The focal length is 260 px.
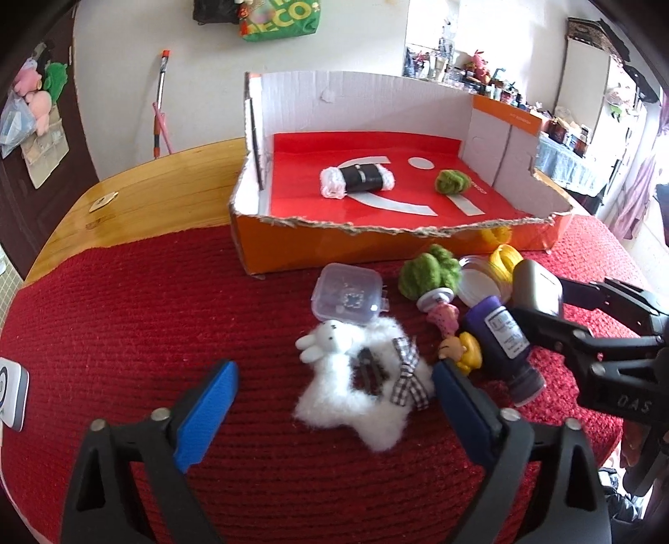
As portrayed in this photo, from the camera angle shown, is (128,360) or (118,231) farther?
(118,231)

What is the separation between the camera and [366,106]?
251 millimetres

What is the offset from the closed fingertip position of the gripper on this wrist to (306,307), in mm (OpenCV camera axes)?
(-16, -25, 10)

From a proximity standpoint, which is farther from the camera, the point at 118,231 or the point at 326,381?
the point at 118,231

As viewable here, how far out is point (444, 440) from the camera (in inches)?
3.75

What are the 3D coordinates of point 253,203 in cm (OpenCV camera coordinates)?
(-6.1, -6.4, 17.5)

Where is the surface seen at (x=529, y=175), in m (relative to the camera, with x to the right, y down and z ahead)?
(0.209, -0.124, 0.197)

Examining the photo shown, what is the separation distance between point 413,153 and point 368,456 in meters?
0.336

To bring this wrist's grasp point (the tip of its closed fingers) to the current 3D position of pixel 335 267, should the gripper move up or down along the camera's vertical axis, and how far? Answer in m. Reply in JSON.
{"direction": "up", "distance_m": 0.047}

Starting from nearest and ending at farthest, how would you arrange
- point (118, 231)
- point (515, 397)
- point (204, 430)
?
point (204, 430)
point (515, 397)
point (118, 231)

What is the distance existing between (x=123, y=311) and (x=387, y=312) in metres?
0.173

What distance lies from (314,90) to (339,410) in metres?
0.308

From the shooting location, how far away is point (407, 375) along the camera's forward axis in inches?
4.06

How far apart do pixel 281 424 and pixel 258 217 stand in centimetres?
9.6

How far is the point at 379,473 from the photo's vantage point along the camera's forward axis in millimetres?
87

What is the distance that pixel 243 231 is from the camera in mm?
124

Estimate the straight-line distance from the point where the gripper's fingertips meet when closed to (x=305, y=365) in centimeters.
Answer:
1.8

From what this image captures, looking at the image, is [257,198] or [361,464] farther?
[257,198]

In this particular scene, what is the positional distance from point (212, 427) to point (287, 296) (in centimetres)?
8.4

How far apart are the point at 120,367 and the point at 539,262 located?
12.83 inches

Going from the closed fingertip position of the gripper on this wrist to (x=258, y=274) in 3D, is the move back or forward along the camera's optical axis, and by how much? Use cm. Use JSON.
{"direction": "forward", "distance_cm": 2.3}

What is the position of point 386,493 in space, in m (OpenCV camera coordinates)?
(0.021, 0.085, 0.081)

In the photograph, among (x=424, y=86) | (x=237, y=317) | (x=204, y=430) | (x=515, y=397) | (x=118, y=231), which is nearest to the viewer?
(x=204, y=430)

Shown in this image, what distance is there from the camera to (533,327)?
109 mm

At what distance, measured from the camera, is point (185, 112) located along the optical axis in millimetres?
872

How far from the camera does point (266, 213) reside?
19.0 centimetres

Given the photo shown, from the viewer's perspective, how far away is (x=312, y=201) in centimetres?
20.2
